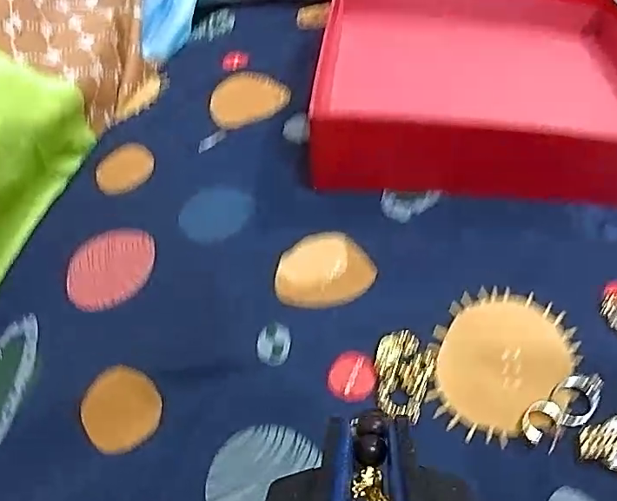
Question: 200 millimeters — is pixel (142, 146) closer than that to the camera? Return a boolean.
Answer: False

Question: I want to know how far pixel (99, 81) is from the camera.
Answer: 344 millimeters

Question: Depth of pixel (291, 19) from the viewer?
Answer: 431 millimeters

Question: Checking: how far is pixel (491, 411) from pixel (142, 146)?
Answer: 254 millimeters

Question: What's the camera depth reading for pixel (243, 394)?
Answer: 208 millimeters

Question: How much further away from here is pixel (405, 124) than pixel (491, 411)?
Answer: 49 millimeters

Question: Find the distance between pixel (81, 214) and the camera.
Answer: 286 millimeters

